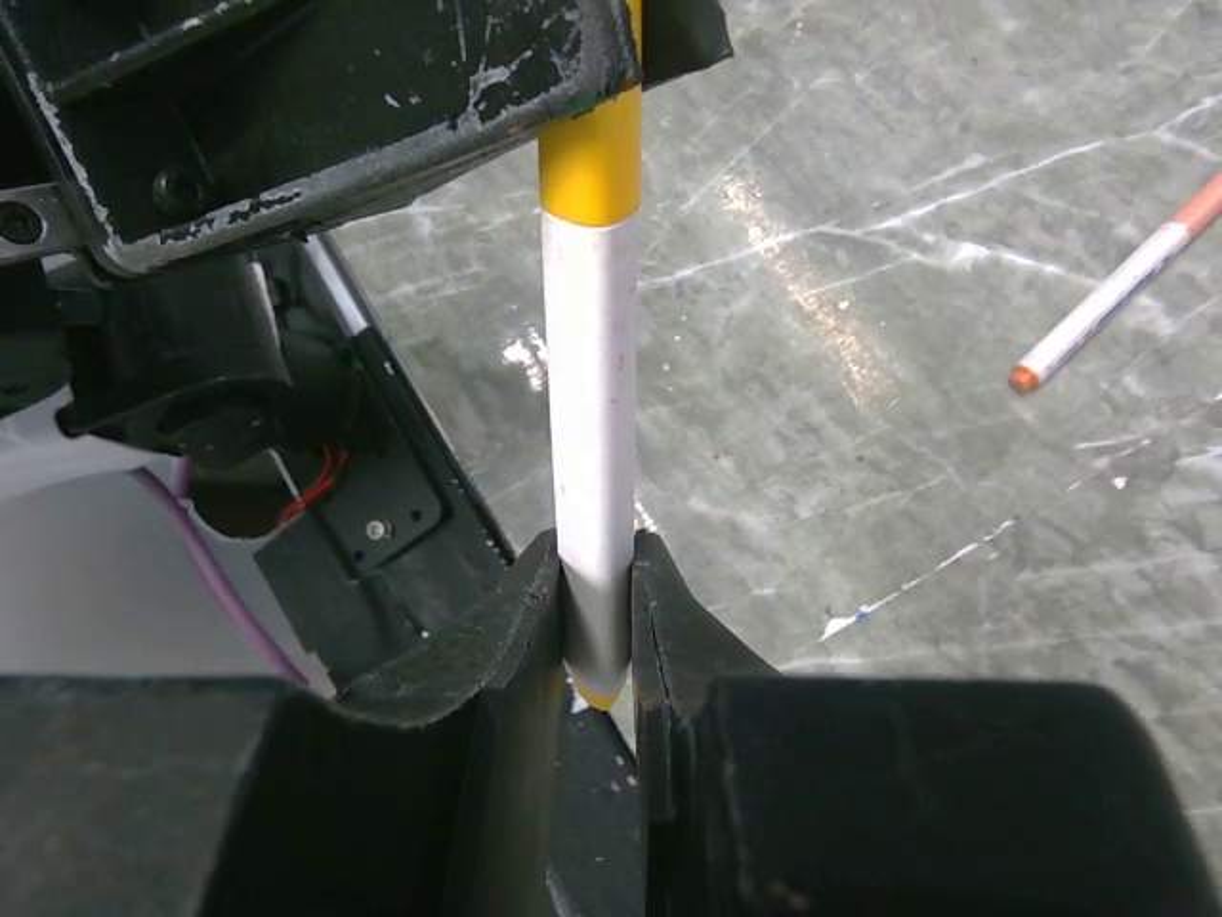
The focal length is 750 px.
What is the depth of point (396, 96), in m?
0.09
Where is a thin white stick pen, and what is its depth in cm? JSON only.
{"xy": [589, 383], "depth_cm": 10.4}
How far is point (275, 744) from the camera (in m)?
0.03
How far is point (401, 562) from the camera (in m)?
0.40
